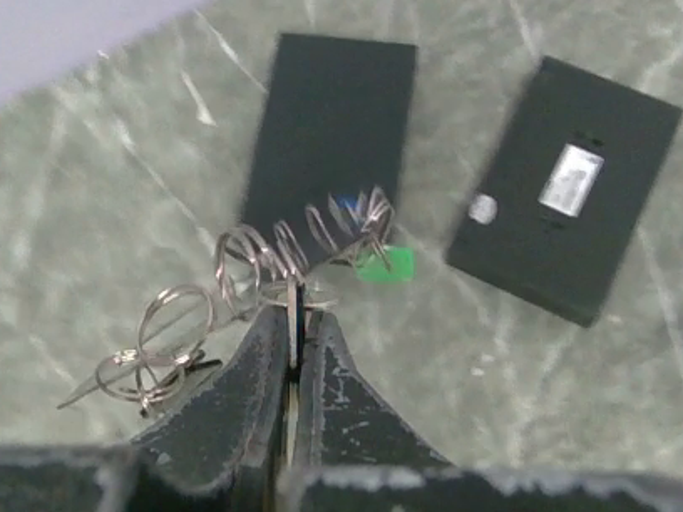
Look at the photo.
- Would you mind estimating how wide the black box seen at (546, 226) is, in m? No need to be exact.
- I'd put it at 0.10 m.
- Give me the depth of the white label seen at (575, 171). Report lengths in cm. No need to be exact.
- Around 46 cm.
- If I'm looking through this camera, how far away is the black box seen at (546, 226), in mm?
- About 453 mm from the camera.
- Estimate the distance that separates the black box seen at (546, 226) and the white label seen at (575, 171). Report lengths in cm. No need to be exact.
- 4 cm
